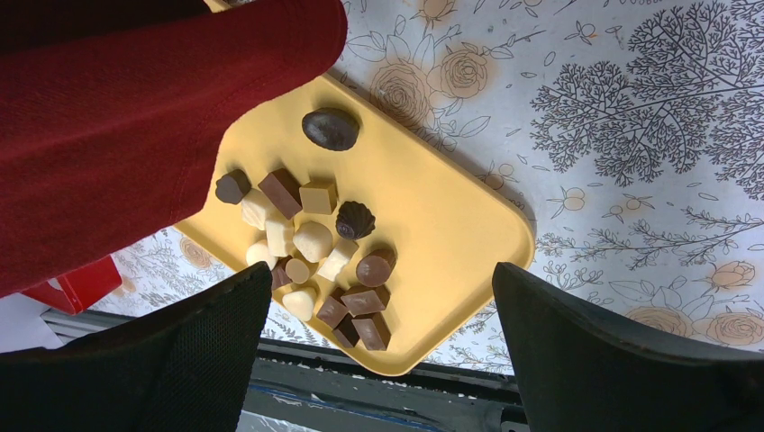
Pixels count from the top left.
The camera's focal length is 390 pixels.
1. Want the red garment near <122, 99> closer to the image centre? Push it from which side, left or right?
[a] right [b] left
b
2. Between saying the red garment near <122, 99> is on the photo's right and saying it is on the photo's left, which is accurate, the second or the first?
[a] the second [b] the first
a
